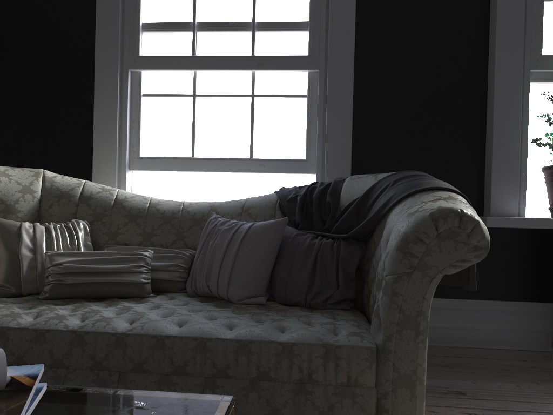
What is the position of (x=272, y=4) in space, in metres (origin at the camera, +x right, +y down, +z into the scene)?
(-0.02, -1.50, 3.37)

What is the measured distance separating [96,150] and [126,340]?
196 cm

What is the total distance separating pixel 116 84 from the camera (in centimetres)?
342

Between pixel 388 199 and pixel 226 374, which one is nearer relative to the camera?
pixel 226 374

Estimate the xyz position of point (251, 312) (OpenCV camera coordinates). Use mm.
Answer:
(-115, 433, 2187)

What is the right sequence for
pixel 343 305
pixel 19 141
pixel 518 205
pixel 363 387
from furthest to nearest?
pixel 19 141, pixel 518 205, pixel 343 305, pixel 363 387

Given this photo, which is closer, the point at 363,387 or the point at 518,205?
the point at 363,387

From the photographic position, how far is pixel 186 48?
11.2ft

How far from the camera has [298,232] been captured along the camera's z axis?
2504 mm

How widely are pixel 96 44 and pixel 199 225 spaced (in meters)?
1.64

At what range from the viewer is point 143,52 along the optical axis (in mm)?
3455

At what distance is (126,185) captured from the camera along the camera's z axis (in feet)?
11.4

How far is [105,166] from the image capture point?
3432 mm

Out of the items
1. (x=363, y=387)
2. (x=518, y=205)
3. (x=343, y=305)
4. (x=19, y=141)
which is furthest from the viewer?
(x=19, y=141)

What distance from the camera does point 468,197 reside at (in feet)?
11.0

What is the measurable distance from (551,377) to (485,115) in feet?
5.69

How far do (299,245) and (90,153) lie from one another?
6.57 ft

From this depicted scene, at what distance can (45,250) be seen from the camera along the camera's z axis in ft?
8.19

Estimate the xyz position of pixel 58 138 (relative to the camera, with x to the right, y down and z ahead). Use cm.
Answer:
(-164, -59, 360)

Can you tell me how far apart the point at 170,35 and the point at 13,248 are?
1858 millimetres

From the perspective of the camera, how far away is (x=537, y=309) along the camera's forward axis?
3301mm

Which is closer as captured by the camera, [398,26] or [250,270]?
[250,270]

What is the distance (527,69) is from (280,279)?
7.41 feet
